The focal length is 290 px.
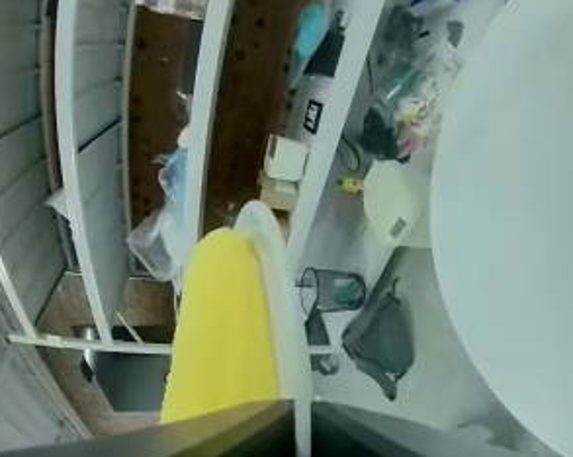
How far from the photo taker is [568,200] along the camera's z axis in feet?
0.629

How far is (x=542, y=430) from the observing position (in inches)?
6.45

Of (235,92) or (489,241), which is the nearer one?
(489,241)

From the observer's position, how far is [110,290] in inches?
52.42

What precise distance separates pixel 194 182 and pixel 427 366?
1.147 meters

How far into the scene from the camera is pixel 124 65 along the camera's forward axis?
1169 mm

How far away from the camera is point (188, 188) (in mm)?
953

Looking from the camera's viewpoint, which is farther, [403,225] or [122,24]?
[122,24]

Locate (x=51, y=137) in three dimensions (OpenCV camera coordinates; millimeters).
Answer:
(-1190, -484, 1285)

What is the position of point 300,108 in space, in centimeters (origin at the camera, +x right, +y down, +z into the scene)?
(5.5, -51.5, 123.0)

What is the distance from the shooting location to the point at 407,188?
0.833 metres

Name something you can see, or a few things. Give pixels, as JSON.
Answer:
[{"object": "plate", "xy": [298, 348]}, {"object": "corn", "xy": [223, 319]}]

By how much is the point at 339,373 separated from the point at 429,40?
1.904 meters

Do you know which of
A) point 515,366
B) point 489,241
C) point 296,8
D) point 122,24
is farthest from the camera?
point 296,8

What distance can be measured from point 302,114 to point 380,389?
137.3 centimetres

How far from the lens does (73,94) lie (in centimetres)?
73.4

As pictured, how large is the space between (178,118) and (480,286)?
58.72 inches

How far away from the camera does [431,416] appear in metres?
0.984
